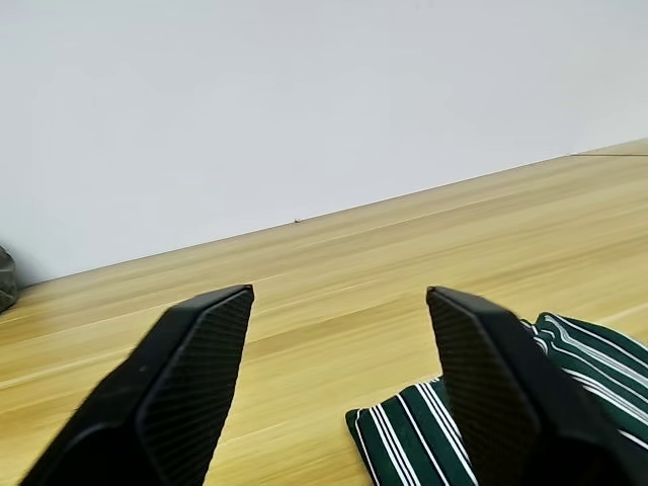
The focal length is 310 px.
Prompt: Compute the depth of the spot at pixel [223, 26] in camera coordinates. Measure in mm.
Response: As far as I can tell, the spot at pixel [223, 26] is 607 mm from the camera.

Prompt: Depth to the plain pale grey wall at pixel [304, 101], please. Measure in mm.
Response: In this image, the depth of the plain pale grey wall at pixel [304, 101] is roughly 677 mm.

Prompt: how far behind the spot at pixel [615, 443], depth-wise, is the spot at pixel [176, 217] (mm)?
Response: Along the optical axis, the spot at pixel [176, 217] is offset behind the spot at pixel [615, 443] by 680 mm.

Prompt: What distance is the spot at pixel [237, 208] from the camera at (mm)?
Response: The camera is separated from the spot at pixel [237, 208] by 737 mm.

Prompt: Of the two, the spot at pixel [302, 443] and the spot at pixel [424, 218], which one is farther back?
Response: Of the spot at pixel [302, 443] and the spot at pixel [424, 218], the more distant from the viewpoint is the spot at pixel [424, 218].

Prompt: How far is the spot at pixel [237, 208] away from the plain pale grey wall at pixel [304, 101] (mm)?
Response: As the crow flies, the spot at pixel [237, 208] to the plain pale grey wall at pixel [304, 101] is 285 mm.

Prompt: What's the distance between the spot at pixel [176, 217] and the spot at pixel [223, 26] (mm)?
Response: In the real scene, the spot at pixel [176, 217] and the spot at pixel [223, 26] are separated by 407 mm, point to point.

